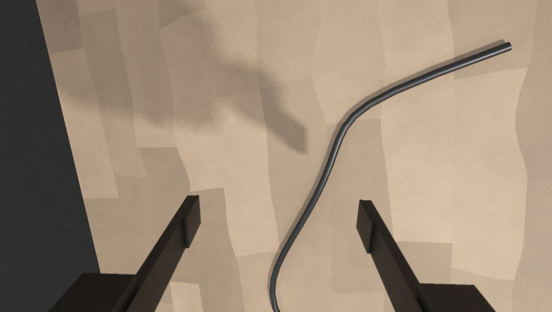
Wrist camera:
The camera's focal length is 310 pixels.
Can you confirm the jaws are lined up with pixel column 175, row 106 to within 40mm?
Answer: no
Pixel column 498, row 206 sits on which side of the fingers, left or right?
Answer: right
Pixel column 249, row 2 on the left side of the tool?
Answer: yes
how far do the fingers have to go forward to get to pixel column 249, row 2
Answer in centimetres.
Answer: around 7.1cm
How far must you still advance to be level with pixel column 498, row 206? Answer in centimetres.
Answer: around 2.5cm
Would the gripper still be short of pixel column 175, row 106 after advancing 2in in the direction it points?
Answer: yes
